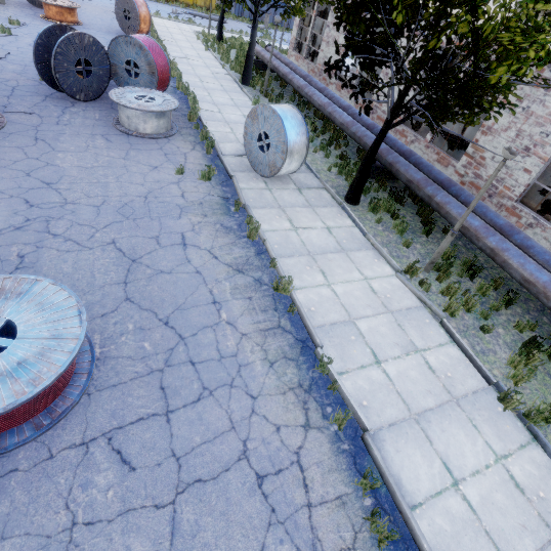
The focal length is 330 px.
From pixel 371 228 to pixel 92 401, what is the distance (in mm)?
7767

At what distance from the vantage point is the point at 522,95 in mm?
9747

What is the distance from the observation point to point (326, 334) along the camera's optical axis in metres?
6.28

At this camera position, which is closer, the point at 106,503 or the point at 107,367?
the point at 106,503

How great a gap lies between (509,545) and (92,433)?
5.61 meters

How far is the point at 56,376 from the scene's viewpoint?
385cm

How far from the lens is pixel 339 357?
19.6 feet

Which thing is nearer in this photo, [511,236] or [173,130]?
[511,236]

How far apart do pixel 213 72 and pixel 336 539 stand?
20.3 metres

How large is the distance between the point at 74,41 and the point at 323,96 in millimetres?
9358

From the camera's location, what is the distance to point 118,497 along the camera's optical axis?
394cm

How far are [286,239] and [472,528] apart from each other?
241 inches

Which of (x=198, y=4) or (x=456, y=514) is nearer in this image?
(x=456, y=514)

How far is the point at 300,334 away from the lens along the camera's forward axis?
6149 mm

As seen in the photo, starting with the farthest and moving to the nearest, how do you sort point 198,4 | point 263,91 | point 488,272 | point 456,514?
point 198,4 → point 263,91 → point 488,272 → point 456,514

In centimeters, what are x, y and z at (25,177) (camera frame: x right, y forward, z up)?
(-581, 766, 230)

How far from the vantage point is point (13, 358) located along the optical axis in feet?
12.8

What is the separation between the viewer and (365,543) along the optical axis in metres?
4.12

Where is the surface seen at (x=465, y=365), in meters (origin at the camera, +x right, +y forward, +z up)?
(3.76, 6.48, -1.75)

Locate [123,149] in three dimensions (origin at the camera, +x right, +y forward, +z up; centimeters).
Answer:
(-447, 958, 375)

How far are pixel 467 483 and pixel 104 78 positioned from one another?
48.9 feet

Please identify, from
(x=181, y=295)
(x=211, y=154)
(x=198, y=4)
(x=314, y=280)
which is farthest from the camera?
(x=198, y=4)

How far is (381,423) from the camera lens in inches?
207
